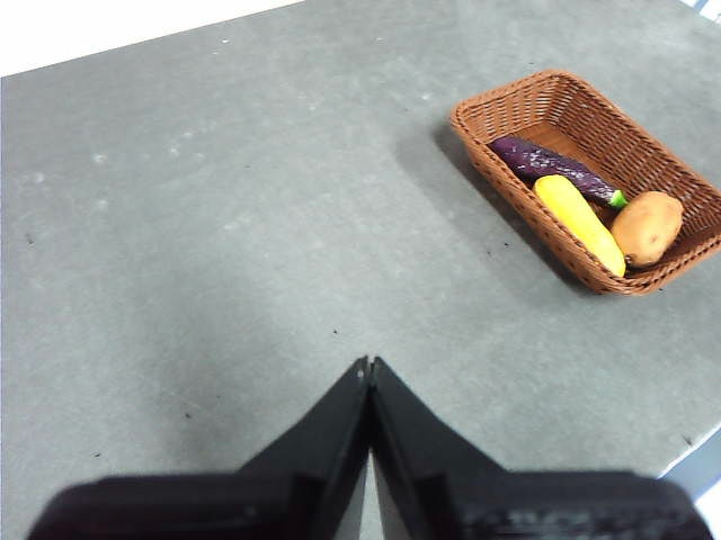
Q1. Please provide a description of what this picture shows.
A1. The picture shows a grey, speckled surface with a brown woven basket at the upper right holding a purple eggplant, a long yellow vegetable and a tan, potato-like item, while dark gripper jaws are visible at the bottom edge.

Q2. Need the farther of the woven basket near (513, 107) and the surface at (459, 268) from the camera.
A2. The woven basket near (513, 107).

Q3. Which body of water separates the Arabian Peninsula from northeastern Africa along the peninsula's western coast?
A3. The Red Sea

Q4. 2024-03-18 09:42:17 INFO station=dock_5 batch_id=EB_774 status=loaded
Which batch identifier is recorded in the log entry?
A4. The recorded batch identifier is EB_774.

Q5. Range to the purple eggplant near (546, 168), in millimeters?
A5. 570 mm.

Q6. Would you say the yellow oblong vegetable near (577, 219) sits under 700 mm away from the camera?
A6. Yes.

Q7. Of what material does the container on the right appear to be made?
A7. The container appears to be made of woven brown wicker or a similar woven material.

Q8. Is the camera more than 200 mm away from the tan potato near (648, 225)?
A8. Yes.

